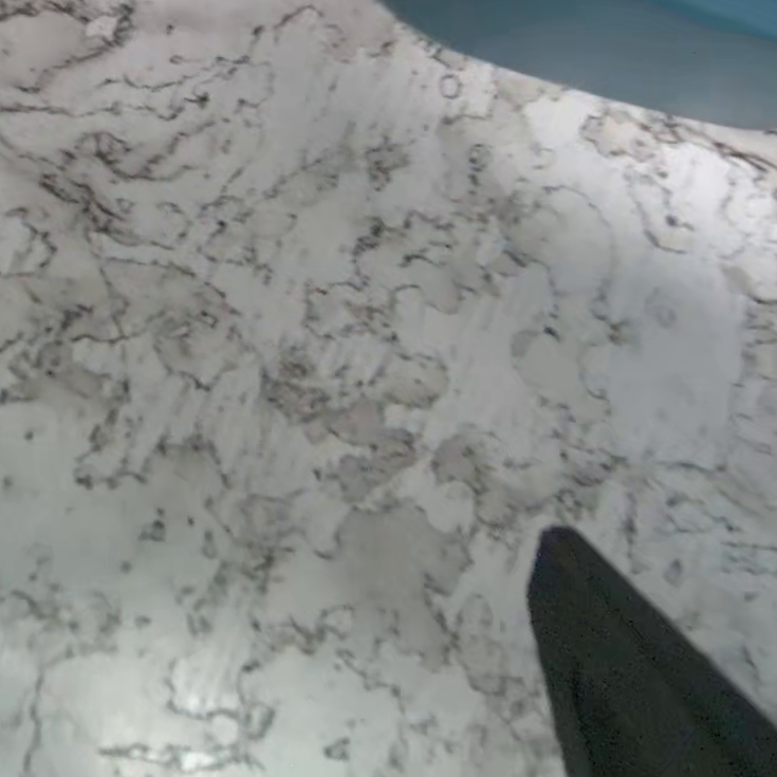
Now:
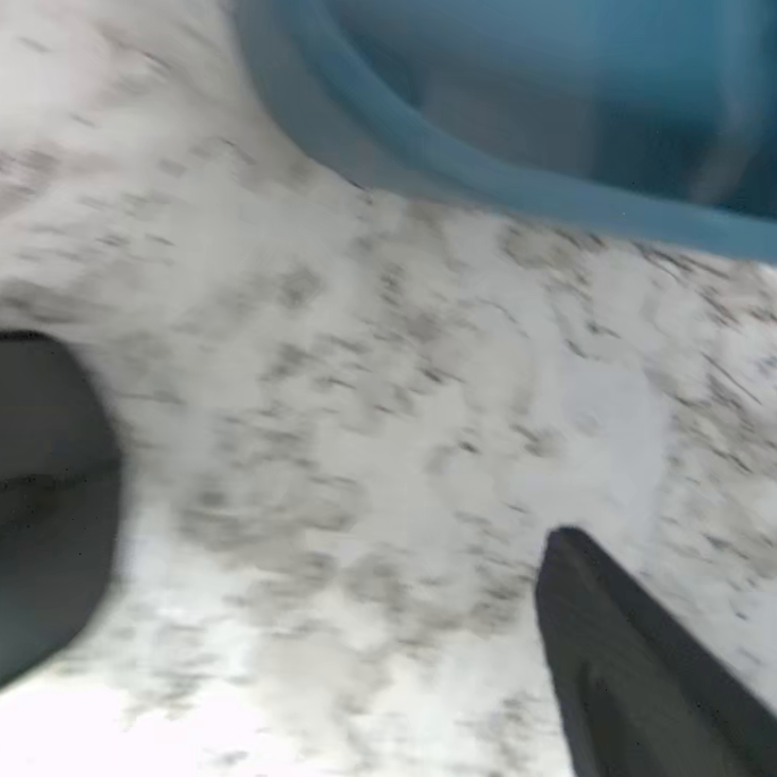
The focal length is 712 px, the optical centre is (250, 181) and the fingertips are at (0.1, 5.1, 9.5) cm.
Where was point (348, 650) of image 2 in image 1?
[433, 530]
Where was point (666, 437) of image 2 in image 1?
[741, 333]
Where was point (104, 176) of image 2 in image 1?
[189, 33]
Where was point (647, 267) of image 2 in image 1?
[722, 165]
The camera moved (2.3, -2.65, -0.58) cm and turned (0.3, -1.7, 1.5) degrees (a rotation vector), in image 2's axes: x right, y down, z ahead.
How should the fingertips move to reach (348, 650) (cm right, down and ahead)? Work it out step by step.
Match in image 1: (433, 530)
Lens distortion: small
With the camera's turn undone = (433, 530) rotated by (-0.3, 1.7, -1.5) degrees = (465, 532)
Shift in y = 532 - 650 = -118 px
Pixels from centre = 532 - 181 = 351 px
Depth = (focal length * move down - pixels from centre * move ahead) / shift = (712 * (-2.65) - 351 * (-0.58)) / (-118) = (-1886.8 - (-203.58)) / (-118) = -1683.22 / (-118) = 14.3 cm
Right of the camera ~ 2.0 cm
Down from the camera ~ 8.8 cm
Offset = (right, down, depth) - fingertips = (2.0, 8.8, 14.3) - (0.1, 5.1, 9.5) = (1.9, 3.7, 4.8) cm
Between the fingers? no
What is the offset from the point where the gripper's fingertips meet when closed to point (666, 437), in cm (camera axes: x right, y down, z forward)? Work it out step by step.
Match in image 1: (741, 333)
Lens distortion: small
With the camera's turn undone = (741, 333) rotated by (-0.3, 1.7, -1.5) degrees = (777, 327)
Shift in x = 777 - 666 = 111 px
Pixels from centre = 777 - 250 = 527 px
Depth = (focal length * move right - pixels from centre * move ahead) / shift = (712 * 2.3 - 527 * (-0.58)) / 111 = (1637.6 - (-305.66)) / 111 = 1943.26 / 111 = 17.5 cm
Right of the camera ~ 10.2 cm
Down from the camera ~ 5.9 cm
Offset = (right, down, depth) - fingertips = (10.2, 5.9, 17.5) - (0.1, 5.1, 9.5) = (10.1, 0.8, 8.0) cm
Between the fingers? no
